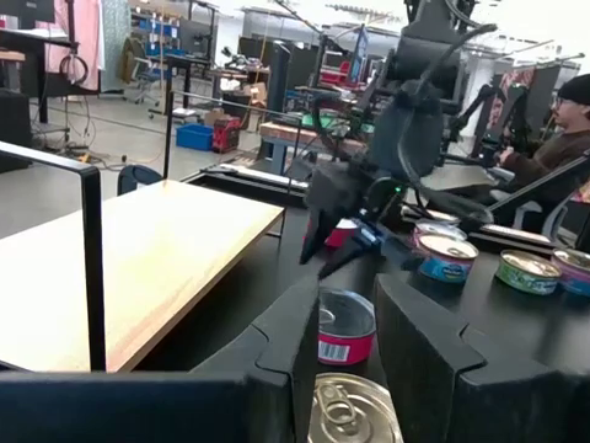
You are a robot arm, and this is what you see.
nearest to cam (the gold-lidded can at <352, 412>|the point at <247, 244>) = the gold-lidded can at <352, 412>
the point at <397, 138> observed depth = 33 centimeters
the point at <112, 353> to the gold-lidded can at <352, 412> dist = 17 centimeters
the point at <187, 208> observed depth = 55 centimeters
